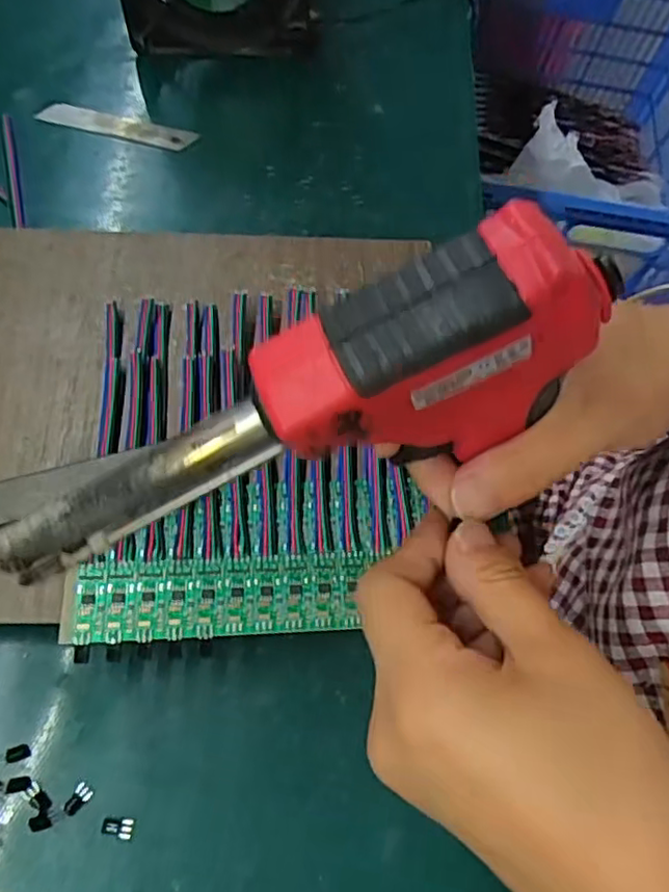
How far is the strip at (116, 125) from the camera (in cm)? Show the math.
Opposite edges: (41, 109), (193, 144)
Actual span ≈ 9.9 cm
Apparent span = √((193 − 41)² + (144 − 109)²) = 156 px
Focal length ≈ 660 px
Depth = focal length × actual span ÷ apparent span = 660 × 9.9 ÷ 156 = 41.9 cm
